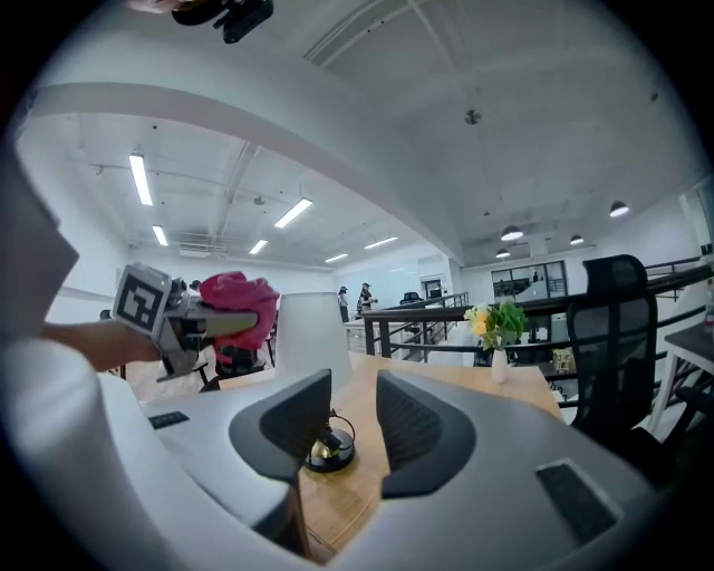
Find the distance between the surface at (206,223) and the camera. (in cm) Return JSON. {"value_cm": 333.8}
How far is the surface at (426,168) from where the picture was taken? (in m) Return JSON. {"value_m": 2.630}
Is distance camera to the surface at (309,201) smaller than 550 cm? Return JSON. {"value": true}
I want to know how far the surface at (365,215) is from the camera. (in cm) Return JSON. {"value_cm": 438.5}
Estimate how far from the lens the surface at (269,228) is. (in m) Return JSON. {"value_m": 4.280}
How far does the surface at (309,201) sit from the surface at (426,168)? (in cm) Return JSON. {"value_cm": 220.8}
